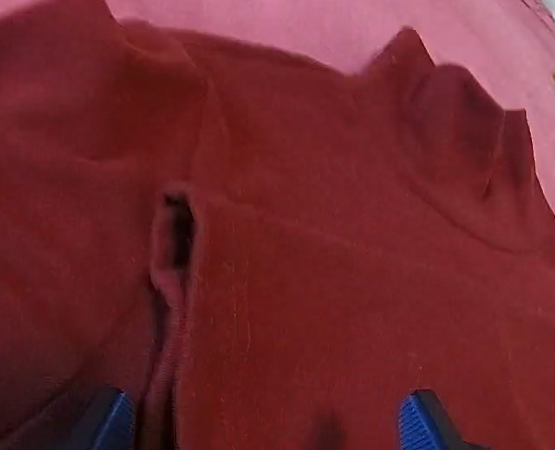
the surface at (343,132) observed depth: 0.226 m
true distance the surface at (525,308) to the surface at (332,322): 0.150 m
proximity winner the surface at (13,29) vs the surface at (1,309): the surface at (1,309)
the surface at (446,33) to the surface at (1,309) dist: 0.453 m
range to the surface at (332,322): 0.170 m
